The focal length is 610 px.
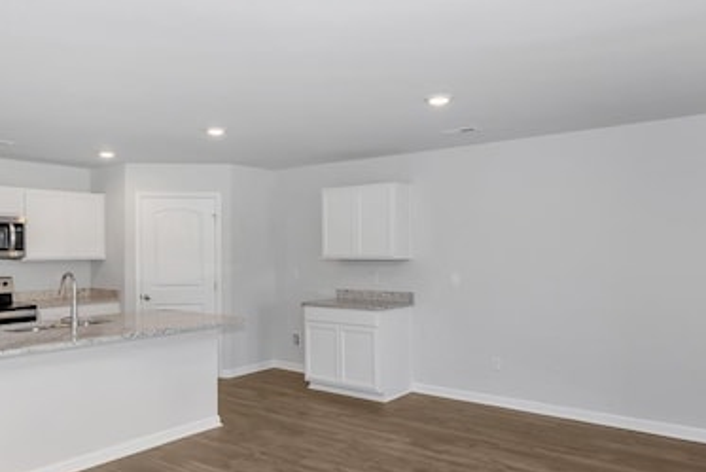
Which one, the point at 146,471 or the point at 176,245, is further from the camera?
the point at 176,245

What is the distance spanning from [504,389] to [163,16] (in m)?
4.34

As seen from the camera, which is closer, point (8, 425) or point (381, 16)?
point (381, 16)

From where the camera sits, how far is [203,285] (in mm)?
6457

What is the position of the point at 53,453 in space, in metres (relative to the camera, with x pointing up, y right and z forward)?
(-1.39, -1.91, 3.71)

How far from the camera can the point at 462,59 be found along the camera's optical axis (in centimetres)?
311

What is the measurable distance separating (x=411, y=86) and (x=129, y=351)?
263cm

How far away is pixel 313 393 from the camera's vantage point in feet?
19.4

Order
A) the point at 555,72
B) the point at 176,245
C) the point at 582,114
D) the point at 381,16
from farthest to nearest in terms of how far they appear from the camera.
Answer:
the point at 176,245, the point at 582,114, the point at 555,72, the point at 381,16

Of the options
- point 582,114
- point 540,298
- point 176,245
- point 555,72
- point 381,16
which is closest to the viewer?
point 381,16

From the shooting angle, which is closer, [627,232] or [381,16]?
[381,16]

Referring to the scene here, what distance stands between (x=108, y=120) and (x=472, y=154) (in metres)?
3.16

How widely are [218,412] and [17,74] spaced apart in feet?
10.3

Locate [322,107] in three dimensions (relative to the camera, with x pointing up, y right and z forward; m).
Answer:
(0.85, -0.21, 4.05)

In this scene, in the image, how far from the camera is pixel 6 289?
5.97m

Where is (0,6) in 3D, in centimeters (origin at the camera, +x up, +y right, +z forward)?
(88, -136, 229)

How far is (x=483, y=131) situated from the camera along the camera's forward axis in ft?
16.4

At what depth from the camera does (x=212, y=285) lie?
6483 millimetres

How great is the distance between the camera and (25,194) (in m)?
5.85

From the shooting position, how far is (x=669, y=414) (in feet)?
15.3

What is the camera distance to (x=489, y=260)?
219 inches

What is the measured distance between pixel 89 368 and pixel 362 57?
2690 millimetres

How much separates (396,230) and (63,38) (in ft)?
12.2
